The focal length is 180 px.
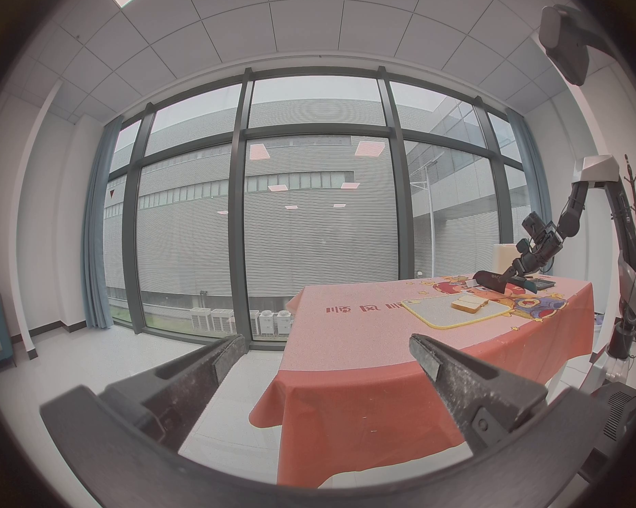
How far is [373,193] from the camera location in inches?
59.30

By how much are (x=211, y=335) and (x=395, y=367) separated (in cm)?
192.3

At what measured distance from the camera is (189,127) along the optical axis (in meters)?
1.394

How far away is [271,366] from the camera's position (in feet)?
4.151

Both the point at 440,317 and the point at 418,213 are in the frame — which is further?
the point at 418,213

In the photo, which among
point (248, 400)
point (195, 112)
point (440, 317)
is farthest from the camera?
point (195, 112)

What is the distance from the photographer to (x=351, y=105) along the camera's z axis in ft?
4.753

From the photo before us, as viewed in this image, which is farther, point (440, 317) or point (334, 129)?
point (334, 129)

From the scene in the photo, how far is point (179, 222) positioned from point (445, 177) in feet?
8.885

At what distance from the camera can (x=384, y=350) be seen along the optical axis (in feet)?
0.846

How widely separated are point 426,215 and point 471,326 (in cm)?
147.1

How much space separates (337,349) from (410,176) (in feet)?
5.529

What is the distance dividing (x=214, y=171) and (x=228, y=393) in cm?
184.8

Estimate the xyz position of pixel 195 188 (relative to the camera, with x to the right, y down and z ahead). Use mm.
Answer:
(-1197, -633, 1474)

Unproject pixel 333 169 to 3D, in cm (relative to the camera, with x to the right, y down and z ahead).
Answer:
(13.5, -75.9, 149.2)

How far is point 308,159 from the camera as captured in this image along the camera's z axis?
148.5cm

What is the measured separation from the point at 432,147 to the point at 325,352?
82.19 inches

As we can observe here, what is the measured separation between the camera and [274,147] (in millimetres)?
1473

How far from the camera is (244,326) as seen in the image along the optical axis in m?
1.445

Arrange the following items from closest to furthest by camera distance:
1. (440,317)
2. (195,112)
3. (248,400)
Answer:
(440,317) < (248,400) < (195,112)

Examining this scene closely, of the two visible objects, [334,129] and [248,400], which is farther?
[334,129]

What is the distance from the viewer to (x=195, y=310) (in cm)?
154.5

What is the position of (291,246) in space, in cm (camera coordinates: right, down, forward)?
(-23.1, -6.5, 152.9)
